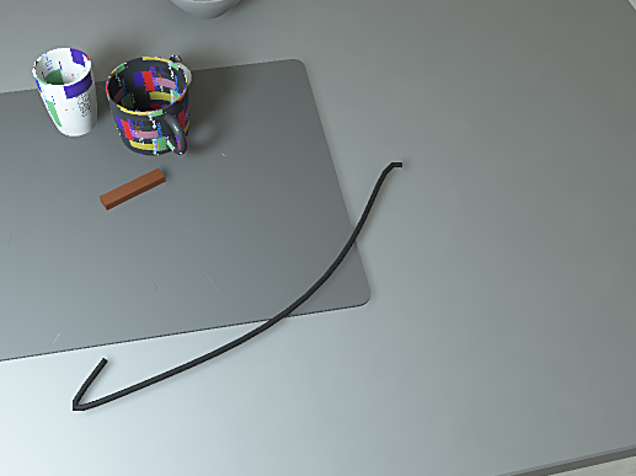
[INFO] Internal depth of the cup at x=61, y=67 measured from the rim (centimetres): 7.0
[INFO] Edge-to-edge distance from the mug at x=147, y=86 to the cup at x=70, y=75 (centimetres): 1.7
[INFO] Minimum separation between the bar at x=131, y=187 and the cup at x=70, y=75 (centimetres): 8.9
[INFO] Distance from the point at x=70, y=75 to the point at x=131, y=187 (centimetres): 14.6
